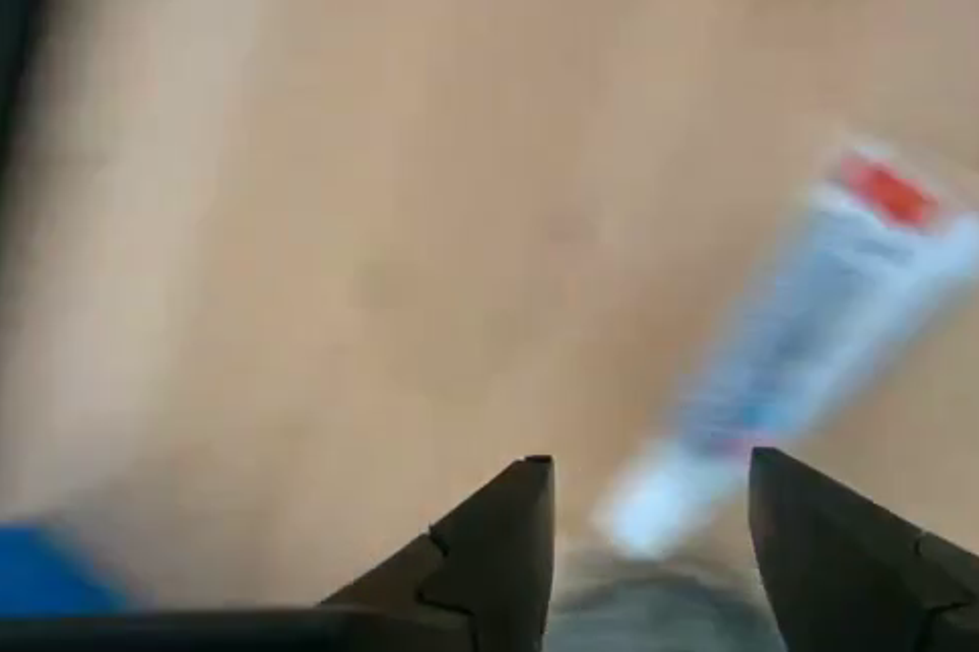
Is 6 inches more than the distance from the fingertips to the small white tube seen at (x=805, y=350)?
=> Yes
